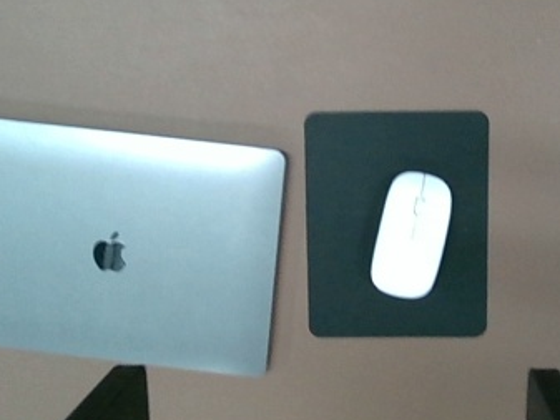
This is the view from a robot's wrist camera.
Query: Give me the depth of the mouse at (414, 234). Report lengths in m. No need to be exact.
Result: 0.55
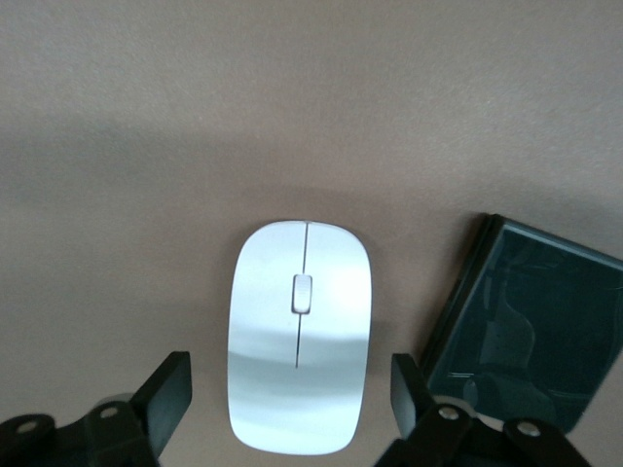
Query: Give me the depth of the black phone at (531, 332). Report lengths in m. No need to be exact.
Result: 0.16
